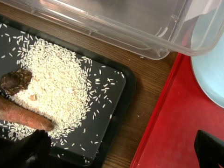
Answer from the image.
Work out how far the black tray at (108, 135) is from the camera's viewpoint.
Answer:
approximately 0.23 m
distance camera the carrot stick at (10, 112)
Answer:
approximately 0.22 m
How far is pixel (26, 117) from where the picture was taken?
Answer:
approximately 0.22 m
What is the distance between the camera and pixel (0, 58)?
Answer:
approximately 0.22 m
what's the real distance pixel (117, 119) to pixel (0, 58)
Answer:
approximately 0.19 m
Range to pixel (160, 33)?
Answer:
approximately 0.21 m
